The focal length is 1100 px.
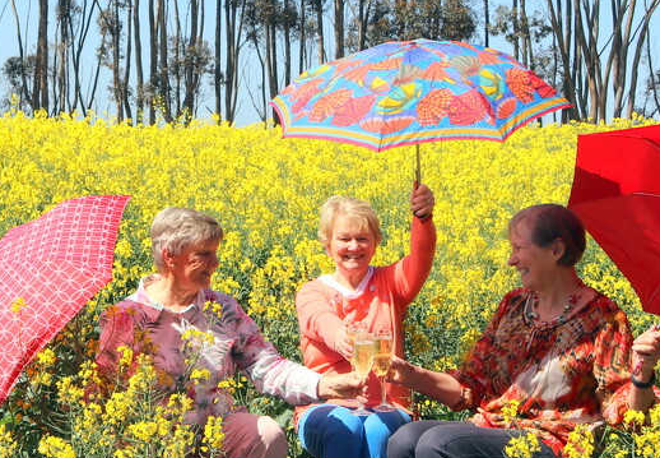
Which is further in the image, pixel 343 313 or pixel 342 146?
pixel 342 146

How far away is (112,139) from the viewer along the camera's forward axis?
9401mm

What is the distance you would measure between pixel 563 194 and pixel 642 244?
447 cm

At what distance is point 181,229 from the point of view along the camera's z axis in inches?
148

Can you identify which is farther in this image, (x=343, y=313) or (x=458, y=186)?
(x=458, y=186)

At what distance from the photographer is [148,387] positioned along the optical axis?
3590 mm

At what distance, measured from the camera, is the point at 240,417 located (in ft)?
12.3

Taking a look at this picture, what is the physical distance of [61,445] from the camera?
10.9 ft

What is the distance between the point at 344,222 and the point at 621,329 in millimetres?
1011

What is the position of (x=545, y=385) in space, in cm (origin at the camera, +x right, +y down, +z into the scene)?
(72, 52, 376)

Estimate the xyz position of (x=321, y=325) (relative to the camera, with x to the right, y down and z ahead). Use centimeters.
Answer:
(-3, 35, 402)

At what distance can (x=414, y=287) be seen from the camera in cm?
405

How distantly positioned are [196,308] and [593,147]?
153cm

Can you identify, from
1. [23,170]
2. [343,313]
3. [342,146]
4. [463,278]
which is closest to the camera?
[343,313]

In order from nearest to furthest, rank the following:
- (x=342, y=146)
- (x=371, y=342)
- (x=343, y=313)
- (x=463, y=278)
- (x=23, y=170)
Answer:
(x=371, y=342), (x=343, y=313), (x=463, y=278), (x=23, y=170), (x=342, y=146)

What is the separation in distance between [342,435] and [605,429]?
861 mm

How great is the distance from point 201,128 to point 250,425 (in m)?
8.71

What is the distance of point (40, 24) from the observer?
3566 centimetres

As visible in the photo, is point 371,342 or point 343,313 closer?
point 371,342

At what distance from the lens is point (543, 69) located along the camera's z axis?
31.6 m

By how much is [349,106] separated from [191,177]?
395 centimetres

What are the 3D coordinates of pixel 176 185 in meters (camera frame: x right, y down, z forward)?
(-1.03, -0.29, 7.36)

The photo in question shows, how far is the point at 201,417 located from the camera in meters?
3.83
